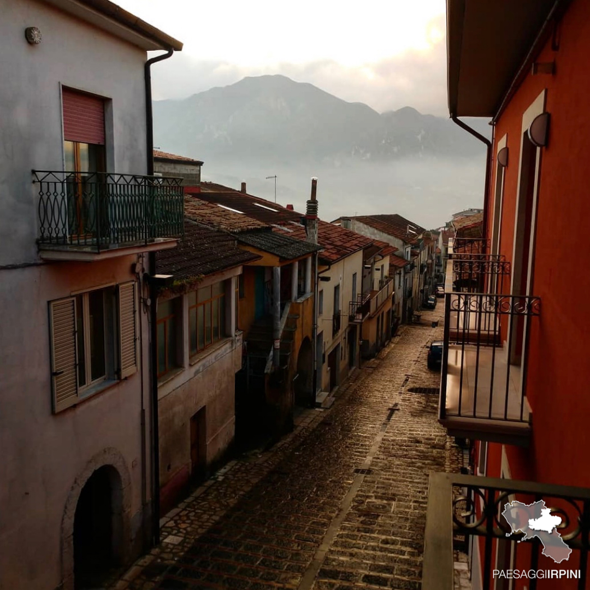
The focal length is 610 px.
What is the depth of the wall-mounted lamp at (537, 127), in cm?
532.0
